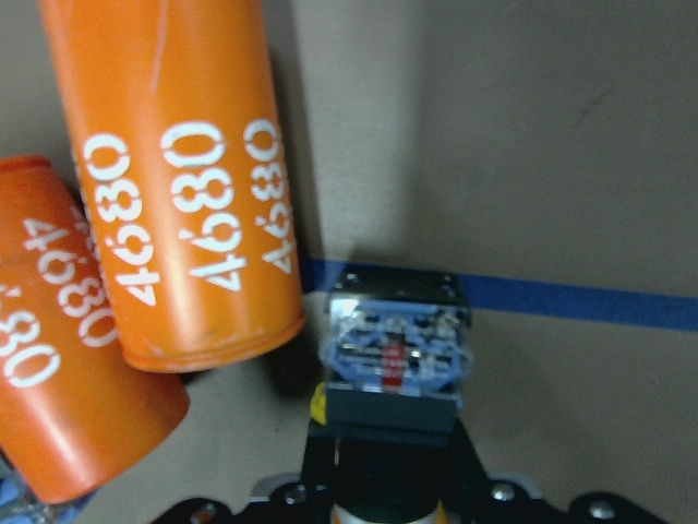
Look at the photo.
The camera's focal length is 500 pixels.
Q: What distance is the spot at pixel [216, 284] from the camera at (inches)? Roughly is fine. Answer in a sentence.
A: The spot at pixel [216, 284] sits 4 inches from the camera.
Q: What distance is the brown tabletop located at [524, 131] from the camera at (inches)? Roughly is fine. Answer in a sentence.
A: The brown tabletop located at [524, 131] sits 5 inches from the camera.
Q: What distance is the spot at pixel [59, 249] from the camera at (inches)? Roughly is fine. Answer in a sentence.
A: The spot at pixel [59, 249] sits 5 inches from the camera.
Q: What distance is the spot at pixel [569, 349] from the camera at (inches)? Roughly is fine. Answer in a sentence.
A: The spot at pixel [569, 349] sits 6 inches from the camera.
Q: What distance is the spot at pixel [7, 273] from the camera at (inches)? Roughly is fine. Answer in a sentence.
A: The spot at pixel [7, 273] sits 4 inches from the camera.
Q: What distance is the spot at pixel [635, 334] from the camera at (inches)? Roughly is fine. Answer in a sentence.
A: The spot at pixel [635, 334] sits 6 inches from the camera.
